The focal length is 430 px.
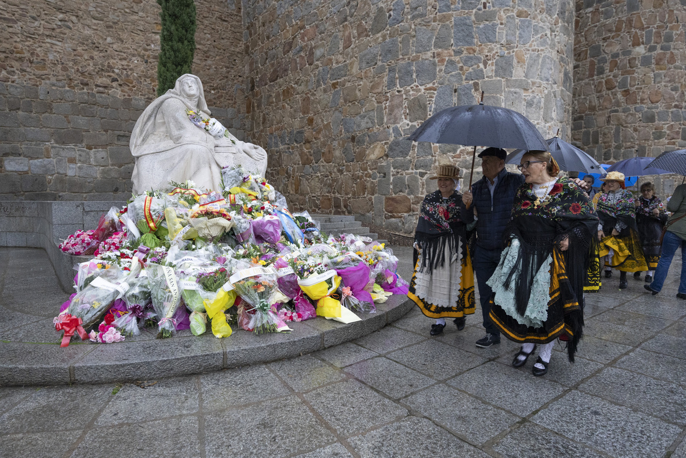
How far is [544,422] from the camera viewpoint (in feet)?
7.13

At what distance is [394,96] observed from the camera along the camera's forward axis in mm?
8266

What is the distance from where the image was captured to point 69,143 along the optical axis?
10430mm

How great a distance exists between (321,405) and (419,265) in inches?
61.1

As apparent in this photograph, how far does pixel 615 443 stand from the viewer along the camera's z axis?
78.1 inches

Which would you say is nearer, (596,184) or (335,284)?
(335,284)

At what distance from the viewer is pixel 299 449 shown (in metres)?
1.95

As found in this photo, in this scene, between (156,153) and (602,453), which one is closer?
(602,453)

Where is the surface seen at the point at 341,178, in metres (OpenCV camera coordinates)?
(-0.03, -1.11, 9.58)

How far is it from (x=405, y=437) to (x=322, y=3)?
9.82 meters

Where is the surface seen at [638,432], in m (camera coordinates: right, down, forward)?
(1.43, 0.98, 2.08)

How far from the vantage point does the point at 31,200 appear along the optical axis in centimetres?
1005

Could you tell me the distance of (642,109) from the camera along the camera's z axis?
1019 cm

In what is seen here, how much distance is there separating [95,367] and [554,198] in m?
2.94

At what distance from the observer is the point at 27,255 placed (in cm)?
734

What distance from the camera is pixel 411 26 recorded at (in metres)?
7.93

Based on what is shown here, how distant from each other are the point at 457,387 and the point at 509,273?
0.78 m

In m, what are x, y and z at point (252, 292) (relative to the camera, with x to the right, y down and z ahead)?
(-0.67, 0.47, 3.18)

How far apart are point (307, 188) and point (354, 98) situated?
261 cm

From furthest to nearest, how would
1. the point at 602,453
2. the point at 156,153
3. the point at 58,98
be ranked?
the point at 58,98 > the point at 156,153 > the point at 602,453

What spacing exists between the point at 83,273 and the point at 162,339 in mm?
993

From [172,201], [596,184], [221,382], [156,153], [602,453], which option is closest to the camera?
[602,453]

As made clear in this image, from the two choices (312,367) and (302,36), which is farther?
(302,36)
